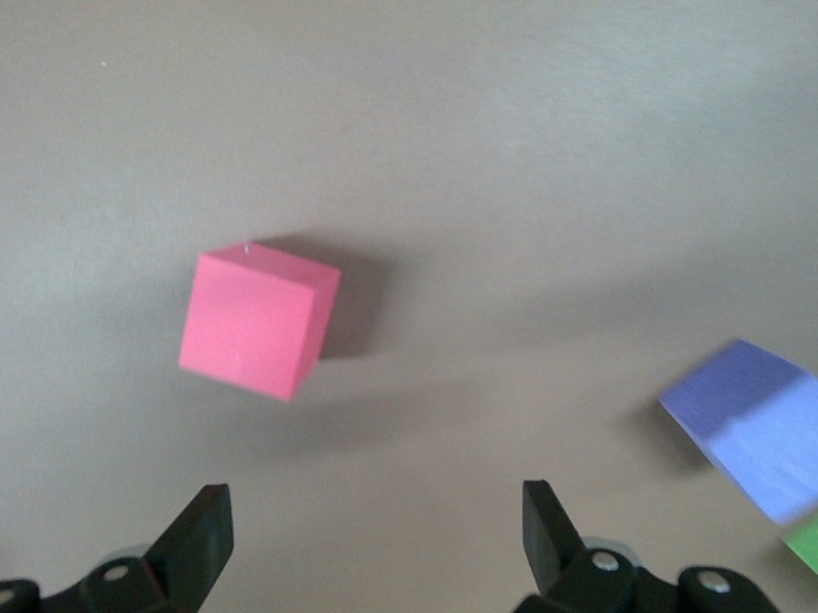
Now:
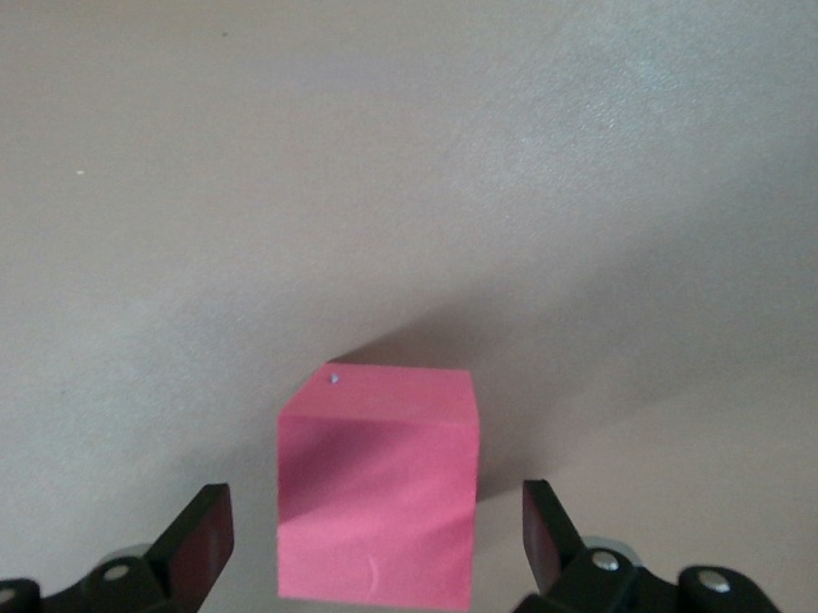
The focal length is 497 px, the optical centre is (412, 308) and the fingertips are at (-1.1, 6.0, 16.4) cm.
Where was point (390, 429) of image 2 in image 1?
[269, 282]
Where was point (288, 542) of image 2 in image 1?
[189, 333]
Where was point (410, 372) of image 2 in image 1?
[300, 259]
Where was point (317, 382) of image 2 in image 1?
[234, 249]
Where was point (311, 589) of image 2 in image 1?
[198, 364]
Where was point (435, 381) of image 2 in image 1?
[314, 269]
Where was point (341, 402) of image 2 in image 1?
[244, 261]
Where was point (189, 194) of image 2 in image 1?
[179, 101]
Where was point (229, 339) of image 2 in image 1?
[185, 208]
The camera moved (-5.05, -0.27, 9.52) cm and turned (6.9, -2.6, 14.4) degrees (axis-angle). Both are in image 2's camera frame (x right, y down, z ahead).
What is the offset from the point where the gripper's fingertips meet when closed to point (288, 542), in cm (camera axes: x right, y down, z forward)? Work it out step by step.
In image 1: (189, 333)
Lens distortion: small
Corrected for the turn = (189, 333) rotated by (-6.9, 2.6, -14.4) degrees = (232, 444)
Parallax in y = 444 - 542 = -98 px
Pixels from centre = 444 - 308 = 136 px
Depth = (focal length * move down - pixels from centre * move ahead) / parallax = (497 * (-0.27) - 136 * 9.52) / (-98) = (-134.19 - 1294.72) / (-98) = -1428.91 / (-98) = 14.6 cm
Right of the camera = (x - centre x) * depth / focal length = (288 - 412) * 14.6 / 497 = -3.6 cm
Down from the camera = (y - centre y) * depth / focal length = (542 - 308) * 14.6 / 497 = 6.9 cm
From the fingertips = (right, down, depth) - fingertips = (-3.6, 6.9, 14.6) - (-1.1, 6.0, 16.4) = (-2.5, 0.9, -1.8) cm
Would closing now pinch that exact spot? maybe
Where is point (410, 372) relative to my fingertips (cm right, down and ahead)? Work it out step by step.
In image 1: (300, 259)
Lens distortion: small
Corrected for the turn = (300, 259) rotated by (-6.9, 2.6, -14.4) degrees = (322, 345)
Parallax in x = 322 - 410 = -88 px
Pixels from centre = 322 - 412 = -90 px
Depth = (focal length * move right - pixels from centre * move ahead) / parallax = (497 * (-5.05) - (-90) * 9.52) / (-88) = (-2509.85 - (-856.8)) / (-88) = -1653.05 / (-88) = 18.8 cm
Right of the camera = (x - centre x) * depth / focal length = (410 - 412) * 18.8 / 497 = -0.1 cm
Down from the camera = (y - centre y) * depth / focal length = (372 - 308) * 18.8 / 497 = 2.4 cm
From the fingertips = (right, down, depth) - fingertips = (-0.1, 2.4, 18.8) - (-1.1, 6.0, 16.4) = (1.0, -3.6, 2.4) cm
Would closing now pinch that exact spot? no
